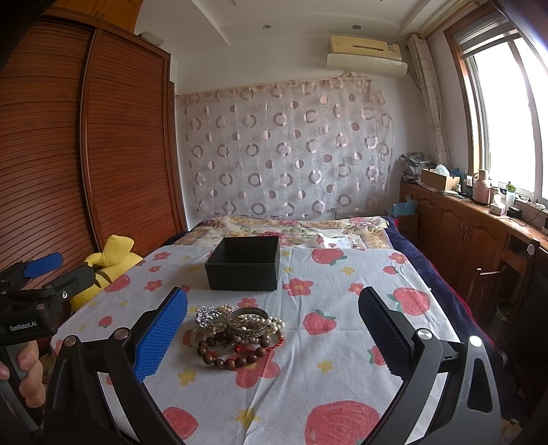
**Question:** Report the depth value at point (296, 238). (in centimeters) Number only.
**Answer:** 128.3

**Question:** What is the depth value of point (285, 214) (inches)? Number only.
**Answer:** 90.8

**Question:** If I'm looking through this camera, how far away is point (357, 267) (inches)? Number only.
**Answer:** 16.4

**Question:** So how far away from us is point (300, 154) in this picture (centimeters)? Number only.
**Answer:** 206.3

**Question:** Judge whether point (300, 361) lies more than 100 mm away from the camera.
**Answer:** Yep

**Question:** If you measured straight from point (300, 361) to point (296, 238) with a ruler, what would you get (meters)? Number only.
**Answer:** 1.071

